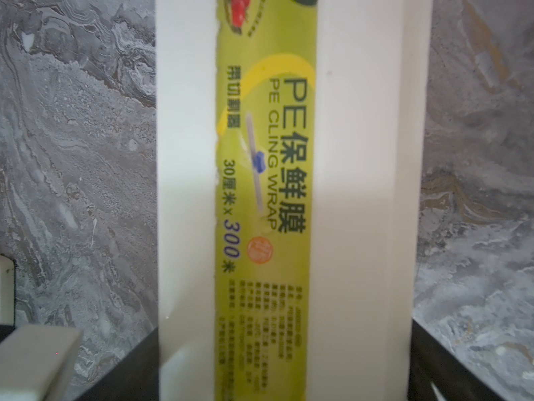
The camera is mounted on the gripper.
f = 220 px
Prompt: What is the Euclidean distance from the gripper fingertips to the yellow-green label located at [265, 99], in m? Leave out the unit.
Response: 0.083

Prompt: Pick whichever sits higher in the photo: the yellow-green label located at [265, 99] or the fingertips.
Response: the yellow-green label located at [265, 99]

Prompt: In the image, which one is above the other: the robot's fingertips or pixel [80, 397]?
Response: the robot's fingertips

